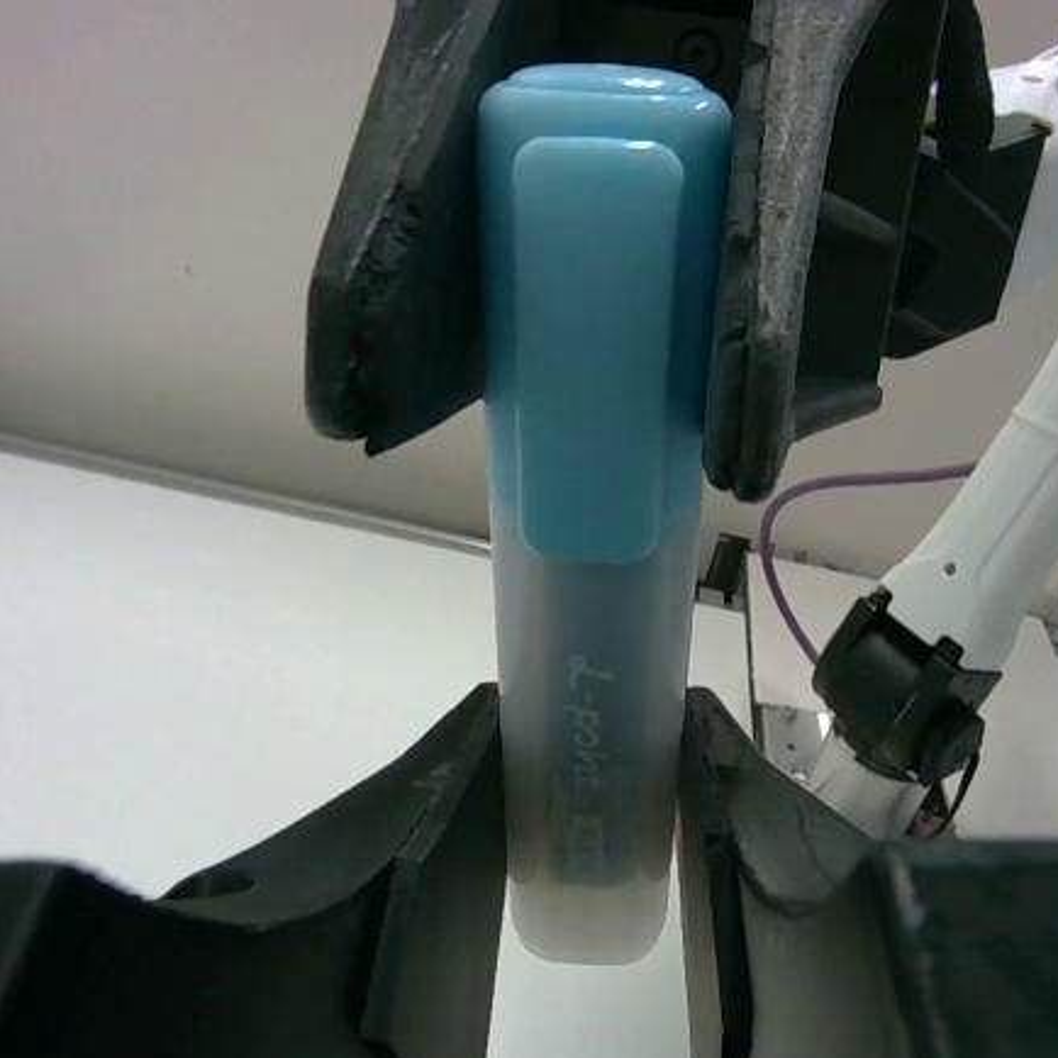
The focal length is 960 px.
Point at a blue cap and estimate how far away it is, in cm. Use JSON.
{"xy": [603, 157], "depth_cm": 8.1}
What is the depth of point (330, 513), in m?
0.767
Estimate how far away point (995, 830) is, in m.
0.623
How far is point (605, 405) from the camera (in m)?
0.092
